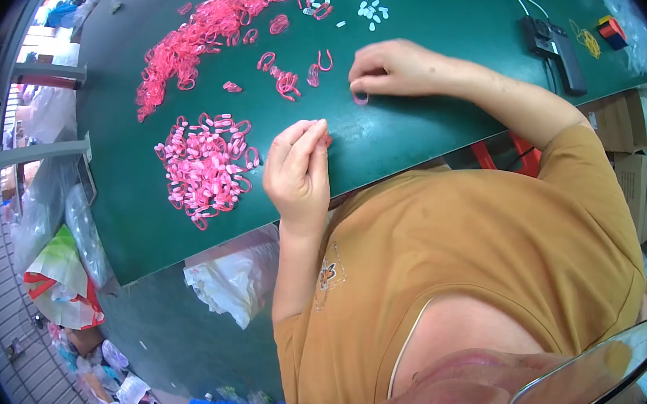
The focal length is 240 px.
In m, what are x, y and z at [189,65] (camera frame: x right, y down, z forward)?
(-0.257, -0.264, 0.355)

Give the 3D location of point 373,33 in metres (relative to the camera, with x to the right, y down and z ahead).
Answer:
(0.076, -0.267, 0.307)

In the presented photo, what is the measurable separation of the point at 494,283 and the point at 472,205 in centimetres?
9.0

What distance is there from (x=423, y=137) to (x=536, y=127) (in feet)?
0.562

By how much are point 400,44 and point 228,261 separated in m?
0.880

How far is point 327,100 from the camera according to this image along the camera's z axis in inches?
13.38

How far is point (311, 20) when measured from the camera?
321 millimetres

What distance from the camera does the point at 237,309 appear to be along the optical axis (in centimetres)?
75.4

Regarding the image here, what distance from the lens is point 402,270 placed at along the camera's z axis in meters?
0.213

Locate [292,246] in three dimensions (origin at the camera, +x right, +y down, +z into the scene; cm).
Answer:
(-4.0, 5.8, 31.1)

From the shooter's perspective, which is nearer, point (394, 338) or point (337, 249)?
point (394, 338)

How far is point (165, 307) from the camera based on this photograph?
5.550 ft

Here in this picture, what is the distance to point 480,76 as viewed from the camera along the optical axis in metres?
0.207

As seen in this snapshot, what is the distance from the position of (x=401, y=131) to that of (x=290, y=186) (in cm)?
19.0

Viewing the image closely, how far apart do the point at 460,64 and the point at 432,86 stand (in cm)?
5.2

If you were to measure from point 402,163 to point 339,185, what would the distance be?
0.101m

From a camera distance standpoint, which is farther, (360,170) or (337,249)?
(360,170)

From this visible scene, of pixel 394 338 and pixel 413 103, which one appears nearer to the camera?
pixel 394 338

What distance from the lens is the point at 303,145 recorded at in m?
0.243

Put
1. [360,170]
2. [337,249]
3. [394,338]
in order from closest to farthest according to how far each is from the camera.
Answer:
[394,338], [337,249], [360,170]

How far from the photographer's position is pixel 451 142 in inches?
12.75

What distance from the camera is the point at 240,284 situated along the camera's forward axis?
812 mm

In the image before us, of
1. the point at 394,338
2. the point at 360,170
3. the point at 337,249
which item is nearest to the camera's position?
the point at 394,338
